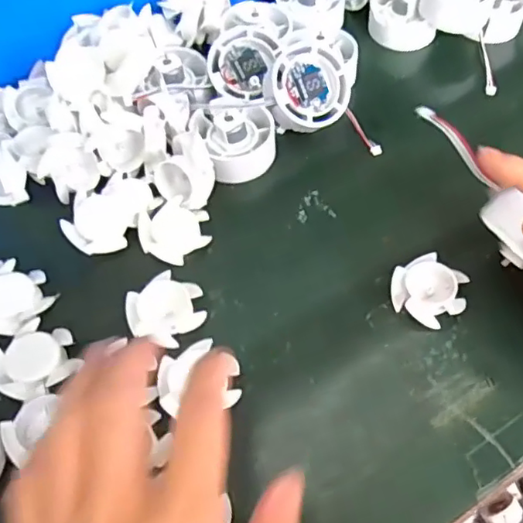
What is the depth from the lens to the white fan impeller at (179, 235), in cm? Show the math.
Edges: (138, 237), (212, 237)
Real size across the line of sight ≈ 4.4 cm
Apparent size = 212 − 138 = 74 px
Focal length ≈ 560 px
Distance from the camera = focal length × real size / apparent size = 560 × 4.4 / 74 = 33.3 cm
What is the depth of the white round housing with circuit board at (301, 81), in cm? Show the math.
Edges: (306, 41), (306, 132)
Real size across the line of sight ≈ 6.1 cm
Apparent size = 132 − 41 = 91 px
Distance from the camera = focal length × real size / apparent size = 560 × 6.1 / 91 = 37.5 cm
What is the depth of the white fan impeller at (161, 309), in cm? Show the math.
Edges: (125, 313), (207, 313)
Real size across the line of sight ≈ 4.5 cm
Apparent size = 207 − 125 = 82 px
Distance from the camera = focal length × real size / apparent size = 560 × 4.5 / 82 = 30.7 cm
